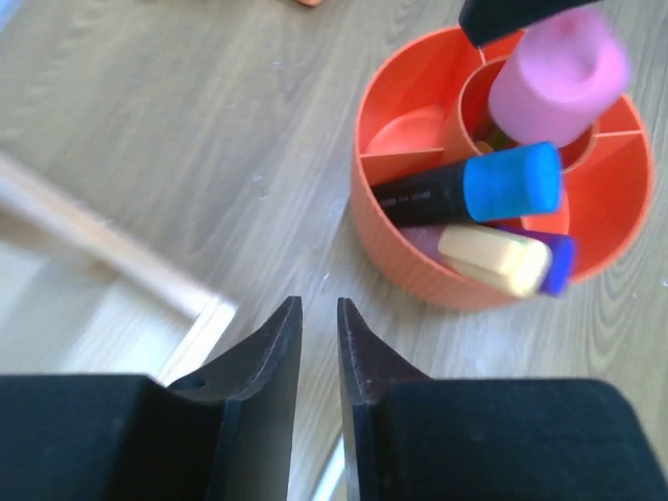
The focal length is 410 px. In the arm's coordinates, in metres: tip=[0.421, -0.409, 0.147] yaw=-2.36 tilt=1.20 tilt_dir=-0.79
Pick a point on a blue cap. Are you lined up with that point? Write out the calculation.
Blue cap: pixel (508, 183)
Spot straight below the gripper: (325, 345)
Error right in the picture ≈ 0.071 m
Error up in the picture ≈ 0.044 m
Picture right, in the arm's axes = (cos(yaw), sin(yaw)) = (cos(-2.36), sin(-2.36)) = (-0.710, -0.704)
Picture up, in the arm's axes = (-sin(yaw), cos(yaw)) = (0.704, -0.710)
Move = error right * picture right + error up * picture up = 0.071 * (-0.710, -0.704) + 0.044 * (0.704, -0.710) = (-0.019, -0.081) m
Target = tip + move = (0.421, -0.409) + (-0.019, -0.081) = (0.402, -0.490) m
Length of the move = sqrt((-0.019)^2 + (-0.081)^2) = 0.083 m
Lined up (within 0.02 m)? 0.083 >= 0.02, so no
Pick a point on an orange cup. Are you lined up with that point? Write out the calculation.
Orange cup: pixel (423, 106)
Spot straight below the gripper: (325, 345)
Error right in the picture ≈ 0.067 m
Error up in the picture ≈ 0.155 m
Picture right, in the arm's axes = (cos(yaw), sin(yaw)) = (cos(-2.36), sin(-2.36)) = (-0.710, -0.704)
Picture up, in the arm's axes = (-sin(yaw), cos(yaw)) = (0.704, -0.710)
Move = error right * picture right + error up * picture up = 0.067 * (-0.710, -0.704) + 0.155 * (0.704, -0.710) = (0.062, -0.157) m
Target = tip + move = (0.421, -0.409) + (0.062, -0.157) = (0.483, -0.566) m
Length of the move = sqrt(0.062^2 + (-0.157)^2) = 0.169 m
Lined up (within 0.02 m)? 0.169 >= 0.02, so no
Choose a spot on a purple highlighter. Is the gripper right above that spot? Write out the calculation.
Purple highlighter: pixel (562, 244)
Spot straight below the gripper: (325, 345)
Error right in the picture ≈ 0.097 m
Error up in the picture ≈ 0.026 m
Picture right, in the arm's axes = (cos(yaw), sin(yaw)) = (cos(-2.36), sin(-2.36)) = (-0.710, -0.704)
Picture up, in the arm's axes = (-sin(yaw), cos(yaw)) = (0.704, -0.710)
Move = error right * picture right + error up * picture up = 0.097 * (-0.710, -0.704) + 0.026 * (0.704, -0.710) = (-0.051, -0.087) m
Target = tip + move = (0.421, -0.409) + (-0.051, -0.087) = (0.370, -0.496) m
Length of the move = sqrt((-0.051)^2 + (-0.087)^2) = 0.101 m
Lined up (within 0.02 m)? 0.101 >= 0.02, so no
